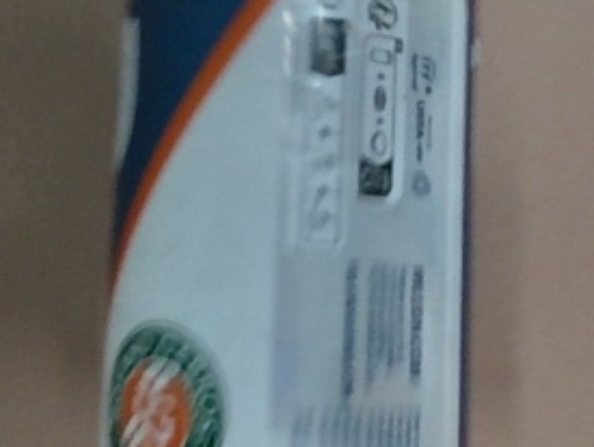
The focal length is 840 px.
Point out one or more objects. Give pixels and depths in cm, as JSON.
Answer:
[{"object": "round red logo", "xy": [165, 411], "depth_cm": 13.0}, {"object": "can", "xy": [290, 309], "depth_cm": 12.8}]

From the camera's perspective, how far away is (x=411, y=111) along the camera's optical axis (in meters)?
0.138

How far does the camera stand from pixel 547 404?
0.725 feet

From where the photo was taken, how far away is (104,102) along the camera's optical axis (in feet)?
0.749

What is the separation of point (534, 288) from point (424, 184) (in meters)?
0.101

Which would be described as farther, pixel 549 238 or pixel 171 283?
pixel 549 238

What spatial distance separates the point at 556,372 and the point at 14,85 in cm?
16.4

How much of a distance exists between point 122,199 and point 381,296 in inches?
1.81

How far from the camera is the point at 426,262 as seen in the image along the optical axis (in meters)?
0.137

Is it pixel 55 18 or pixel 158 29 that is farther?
pixel 55 18

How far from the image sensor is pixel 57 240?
222 mm

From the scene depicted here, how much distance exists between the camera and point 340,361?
129 mm

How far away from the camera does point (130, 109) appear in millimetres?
143

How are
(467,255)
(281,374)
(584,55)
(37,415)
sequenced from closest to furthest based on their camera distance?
(281,374) < (467,255) < (37,415) < (584,55)

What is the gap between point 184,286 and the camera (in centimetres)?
13.1

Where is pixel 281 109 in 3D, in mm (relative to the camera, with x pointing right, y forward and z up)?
(-2, 131, 18)

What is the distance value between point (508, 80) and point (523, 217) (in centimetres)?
4.0

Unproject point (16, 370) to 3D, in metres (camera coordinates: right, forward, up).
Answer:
(-0.070, 0.216, -0.037)
